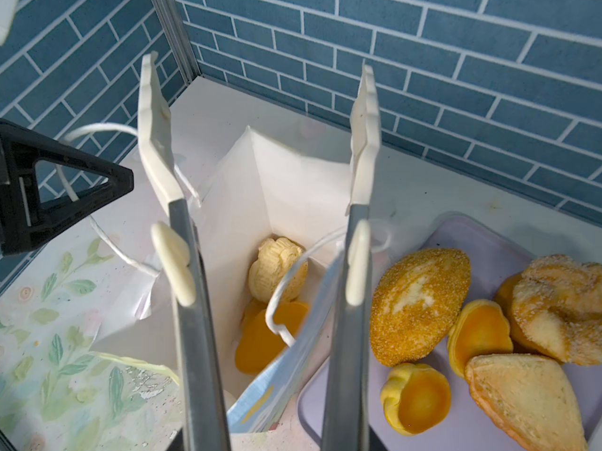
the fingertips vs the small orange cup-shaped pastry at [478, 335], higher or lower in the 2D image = Lower.
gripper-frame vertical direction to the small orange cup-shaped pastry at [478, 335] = Down.
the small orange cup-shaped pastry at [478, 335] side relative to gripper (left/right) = Right.
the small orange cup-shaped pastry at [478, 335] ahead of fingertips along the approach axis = 24.4 centimeters.
